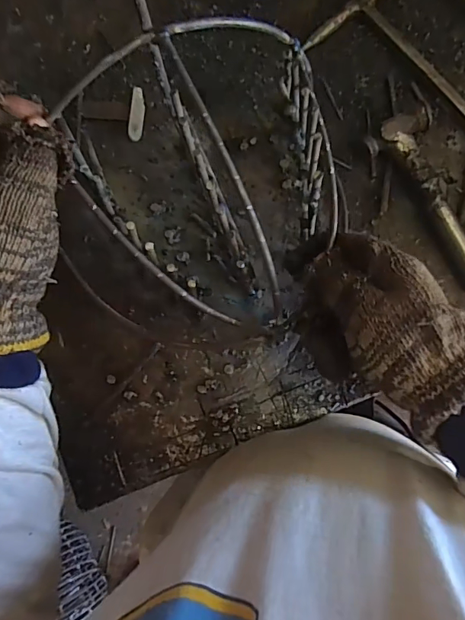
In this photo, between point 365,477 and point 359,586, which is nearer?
point 359,586

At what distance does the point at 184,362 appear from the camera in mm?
395

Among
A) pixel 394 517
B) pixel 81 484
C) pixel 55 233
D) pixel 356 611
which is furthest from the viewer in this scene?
pixel 81 484

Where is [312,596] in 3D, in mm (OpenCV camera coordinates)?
(36, 130, 209)

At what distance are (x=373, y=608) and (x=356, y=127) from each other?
0.37 m

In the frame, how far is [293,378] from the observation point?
39.1 cm

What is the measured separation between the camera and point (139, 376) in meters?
0.39

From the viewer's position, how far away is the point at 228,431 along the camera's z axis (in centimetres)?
38.7

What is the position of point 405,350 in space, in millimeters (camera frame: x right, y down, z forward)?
(99, 23, 262)

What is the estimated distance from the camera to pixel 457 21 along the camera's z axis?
414 mm

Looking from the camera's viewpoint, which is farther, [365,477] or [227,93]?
[227,93]

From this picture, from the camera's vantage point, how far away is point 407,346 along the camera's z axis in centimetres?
26.2

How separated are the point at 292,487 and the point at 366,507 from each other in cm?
4.3

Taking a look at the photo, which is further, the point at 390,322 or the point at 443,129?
the point at 443,129

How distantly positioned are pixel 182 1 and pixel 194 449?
1.338ft

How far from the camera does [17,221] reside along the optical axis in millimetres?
257

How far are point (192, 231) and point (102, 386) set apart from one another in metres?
0.16

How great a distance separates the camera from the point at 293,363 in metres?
0.39

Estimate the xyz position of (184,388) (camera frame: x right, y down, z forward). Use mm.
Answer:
(-41, 67, 392)

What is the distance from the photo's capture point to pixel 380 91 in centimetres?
41.4

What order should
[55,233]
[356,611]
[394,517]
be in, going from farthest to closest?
[55,233] → [394,517] → [356,611]

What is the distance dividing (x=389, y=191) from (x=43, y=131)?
281 mm

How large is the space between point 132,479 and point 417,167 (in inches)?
13.81
